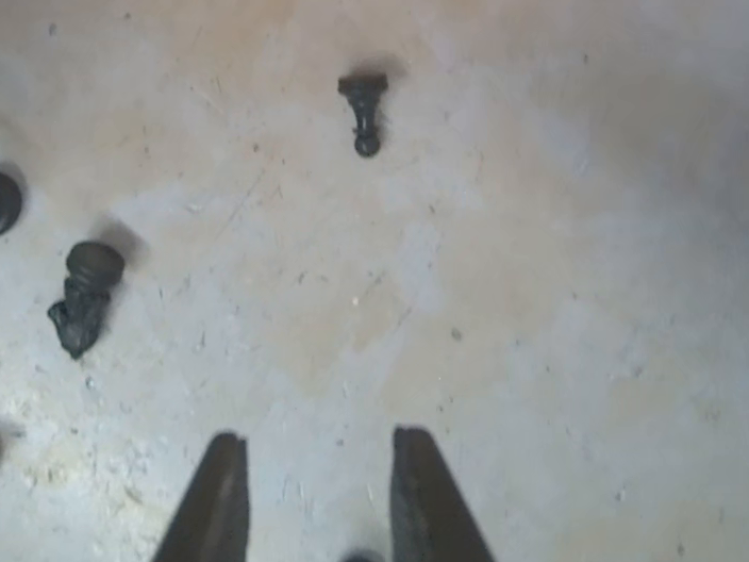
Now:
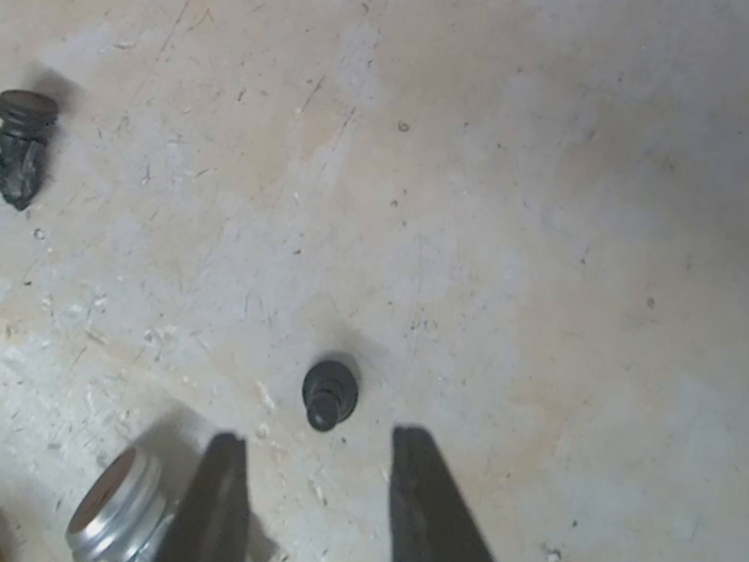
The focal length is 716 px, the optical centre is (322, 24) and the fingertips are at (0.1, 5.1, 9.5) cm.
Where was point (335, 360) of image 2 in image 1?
[366, 558]
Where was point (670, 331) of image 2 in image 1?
out of view
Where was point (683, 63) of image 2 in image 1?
[735, 314]
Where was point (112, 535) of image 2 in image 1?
out of view
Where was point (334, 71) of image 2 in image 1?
[395, 268]
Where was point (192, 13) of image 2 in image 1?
[262, 187]
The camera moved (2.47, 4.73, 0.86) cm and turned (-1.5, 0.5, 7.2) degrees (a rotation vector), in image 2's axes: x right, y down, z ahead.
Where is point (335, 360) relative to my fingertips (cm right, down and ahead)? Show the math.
Match in image 1: (366, 558)
Lens distortion: small, but non-square pixels can throw off triangulation
Depth ≈ 20.3 cm
Right of the camera ≈ 0.4 cm
Down from the camera ≈ 8.9 cm
From the fingertips = (right, down, depth) - fingertips = (0.4, 8.9, 20.3) - (0.1, 5.1, 9.5) = (0.3, 3.8, 10.8) cm
Between the fingers? no
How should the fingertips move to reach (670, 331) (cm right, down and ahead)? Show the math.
Match in image 1: out of view, so can't triangulate
Depth ≈ 19.5 cm
Right of the camera ≈ 9.5 cm
Down from the camera ≈ 7.8 cm
From the fingertips = (right, down, depth) - fingertips = (9.5, 7.8, 19.5) - (0.1, 5.1, 9.5) = (9.4, 2.7, 10.0) cm
Between the fingers? no
